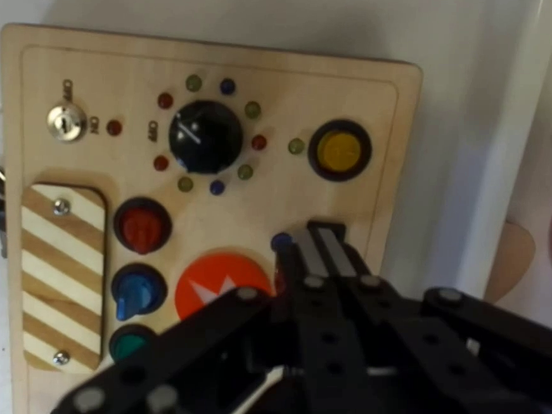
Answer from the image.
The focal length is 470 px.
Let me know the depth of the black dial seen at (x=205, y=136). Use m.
0.162
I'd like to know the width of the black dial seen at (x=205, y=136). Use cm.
2.7
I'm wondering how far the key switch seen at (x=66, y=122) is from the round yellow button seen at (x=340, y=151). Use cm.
10.0
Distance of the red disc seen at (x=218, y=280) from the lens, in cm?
18.6
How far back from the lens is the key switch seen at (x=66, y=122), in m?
0.169
